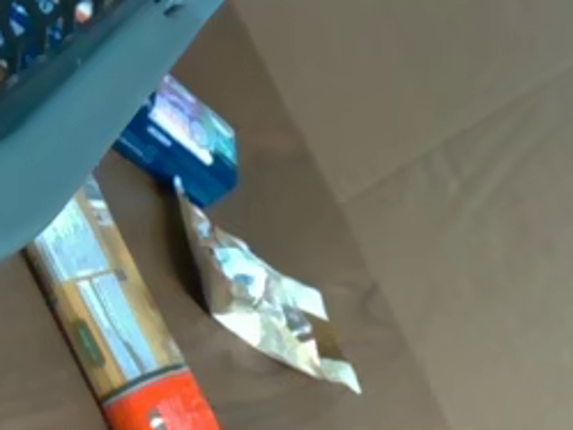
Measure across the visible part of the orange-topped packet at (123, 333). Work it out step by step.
Real size ≈ 6.5 cm
Edges: (77, 357), (159, 316)
Apparent size = sqrt((159 - 77)^2 + (357 - 316)^2) = 92 px
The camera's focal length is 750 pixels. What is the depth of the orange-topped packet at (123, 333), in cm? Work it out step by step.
Depth = focal length * real size / apparent size = 750 * 6.5 / 92 = 53.0 cm
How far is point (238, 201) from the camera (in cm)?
78.1
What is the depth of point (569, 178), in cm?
88.1
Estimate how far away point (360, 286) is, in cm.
94.7
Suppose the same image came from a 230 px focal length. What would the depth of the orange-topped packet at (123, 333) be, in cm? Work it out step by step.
Depth = focal length * real size / apparent size = 230 * 6.5 / 92 = 16.2 cm
